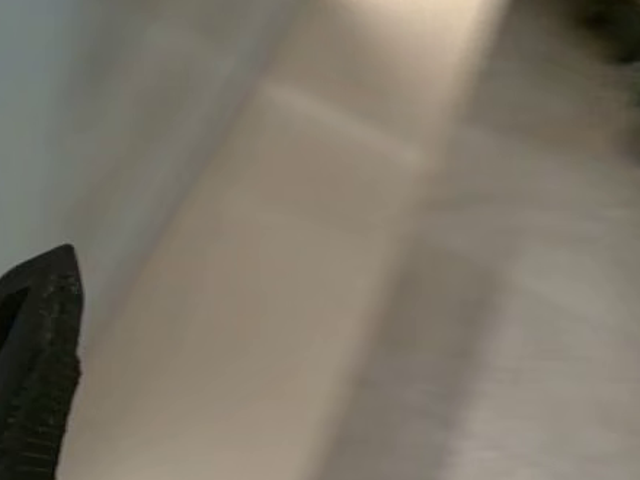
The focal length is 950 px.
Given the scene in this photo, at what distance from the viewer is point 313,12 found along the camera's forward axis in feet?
1.73

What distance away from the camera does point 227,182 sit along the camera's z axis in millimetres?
442

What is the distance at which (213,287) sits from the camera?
0.41m

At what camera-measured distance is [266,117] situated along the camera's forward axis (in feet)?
1.55

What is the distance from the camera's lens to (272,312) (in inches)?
16.08

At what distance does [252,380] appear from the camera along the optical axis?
387 mm

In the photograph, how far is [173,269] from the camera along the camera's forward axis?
15.99 inches

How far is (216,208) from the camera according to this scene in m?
0.43

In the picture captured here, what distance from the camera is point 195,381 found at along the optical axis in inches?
14.89
